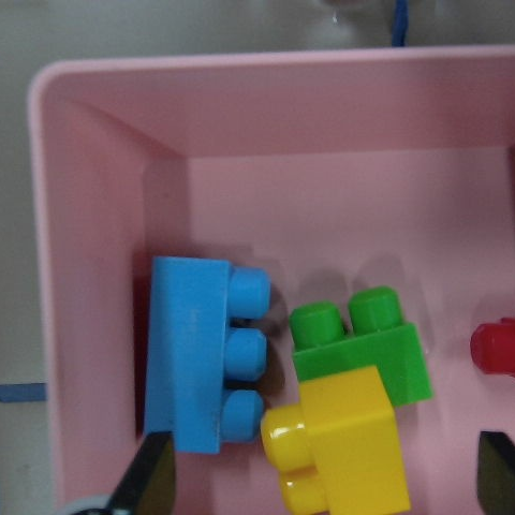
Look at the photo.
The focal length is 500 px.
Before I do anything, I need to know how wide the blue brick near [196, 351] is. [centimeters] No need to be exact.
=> 6 centimeters.
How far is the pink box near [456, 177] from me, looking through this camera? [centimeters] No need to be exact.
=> 30 centimeters.
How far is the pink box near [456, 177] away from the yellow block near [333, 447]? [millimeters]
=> 173 millimeters.
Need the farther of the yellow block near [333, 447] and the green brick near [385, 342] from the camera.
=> The green brick.
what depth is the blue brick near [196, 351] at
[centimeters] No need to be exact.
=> 26 centimeters.
